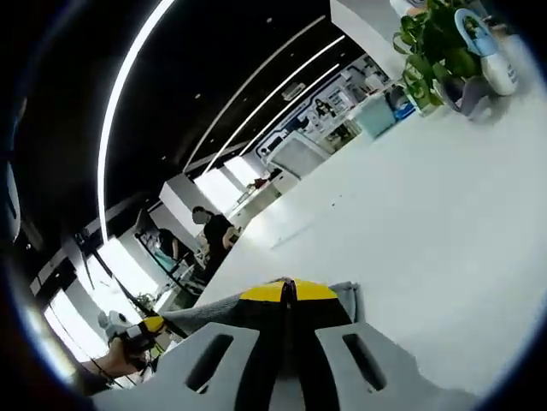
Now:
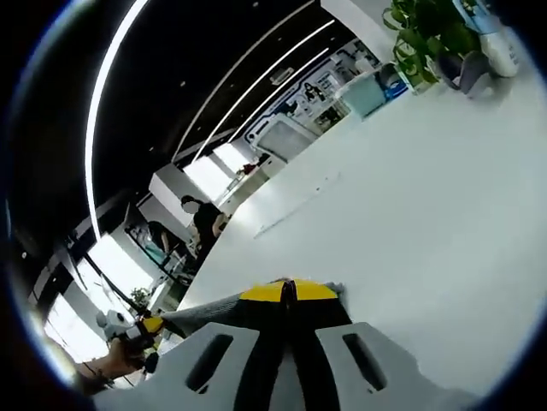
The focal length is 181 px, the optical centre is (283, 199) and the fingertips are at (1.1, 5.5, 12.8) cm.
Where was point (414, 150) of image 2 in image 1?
[419, 170]
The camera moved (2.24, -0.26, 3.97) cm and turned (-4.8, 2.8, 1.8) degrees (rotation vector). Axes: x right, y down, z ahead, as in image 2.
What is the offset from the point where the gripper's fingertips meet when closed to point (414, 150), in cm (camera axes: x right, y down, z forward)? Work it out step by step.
Same point in image 1: (419, 170)
Lens distortion: too large to triangulate
Depth ≈ 23.2 cm
Right of the camera ≈ 21.3 cm
Down from the camera ≈ -8.0 cm
Offset = (right, down, depth) − fingertips = (21.3, -8.0, 23.2) − (1.1, 5.5, 12.8) = (20.2, -13.5, 10.4) cm
If I closed now, would that point be between the fingertips? no
